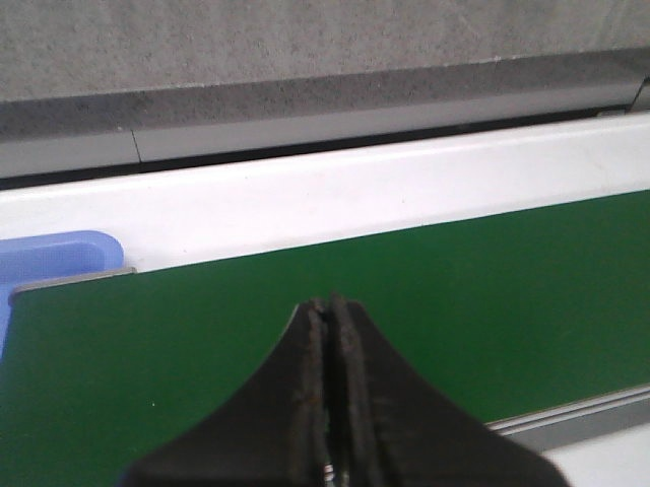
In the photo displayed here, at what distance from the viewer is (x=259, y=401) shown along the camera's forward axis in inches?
2.80

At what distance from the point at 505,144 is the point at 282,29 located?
0.277 m

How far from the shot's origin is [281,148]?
0.538 metres

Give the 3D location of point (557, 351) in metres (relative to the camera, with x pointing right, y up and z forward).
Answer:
(0.140, -0.079, 0.304)

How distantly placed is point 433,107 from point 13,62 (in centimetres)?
41.3

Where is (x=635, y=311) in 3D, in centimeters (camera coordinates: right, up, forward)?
(19.4, -5.7, 31.6)

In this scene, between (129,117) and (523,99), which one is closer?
(129,117)

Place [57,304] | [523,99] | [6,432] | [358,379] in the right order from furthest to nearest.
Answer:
[523,99], [57,304], [6,432], [358,379]

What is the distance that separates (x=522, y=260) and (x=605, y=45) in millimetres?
331

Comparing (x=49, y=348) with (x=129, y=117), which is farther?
(x=129, y=117)

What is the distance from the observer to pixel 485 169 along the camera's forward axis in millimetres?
533

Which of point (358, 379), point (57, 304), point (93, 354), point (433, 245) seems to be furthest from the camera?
point (433, 245)

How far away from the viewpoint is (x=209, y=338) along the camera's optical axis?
306 mm

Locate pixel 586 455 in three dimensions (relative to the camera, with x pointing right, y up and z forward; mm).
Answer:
(163, -146, 314)

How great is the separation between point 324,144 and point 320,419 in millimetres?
491

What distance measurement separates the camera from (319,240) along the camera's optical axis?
0.453m

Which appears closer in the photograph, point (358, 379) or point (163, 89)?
point (358, 379)

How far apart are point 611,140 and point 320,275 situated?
42.0cm

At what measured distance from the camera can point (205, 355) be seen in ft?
0.979

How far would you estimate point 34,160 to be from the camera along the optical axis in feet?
1.556

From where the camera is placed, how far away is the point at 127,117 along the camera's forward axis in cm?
46.1

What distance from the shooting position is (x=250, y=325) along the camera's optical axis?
12.34 inches

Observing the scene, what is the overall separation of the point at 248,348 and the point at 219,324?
0.084 ft
